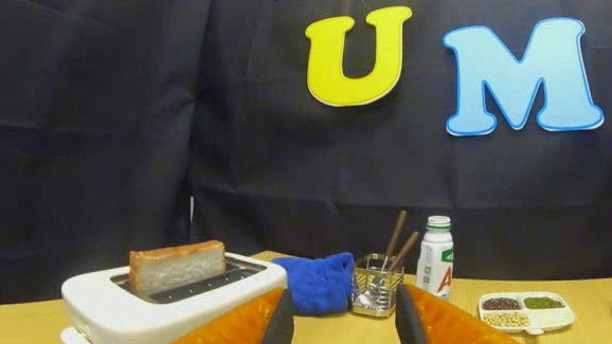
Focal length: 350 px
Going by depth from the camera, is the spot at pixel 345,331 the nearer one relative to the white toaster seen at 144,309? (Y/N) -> N
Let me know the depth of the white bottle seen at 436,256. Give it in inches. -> 18.7in
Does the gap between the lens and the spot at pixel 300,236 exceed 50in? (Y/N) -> N
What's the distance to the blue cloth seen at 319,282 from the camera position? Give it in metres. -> 0.561m
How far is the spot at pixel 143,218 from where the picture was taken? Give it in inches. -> 39.7in
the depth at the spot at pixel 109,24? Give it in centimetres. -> 82.7cm
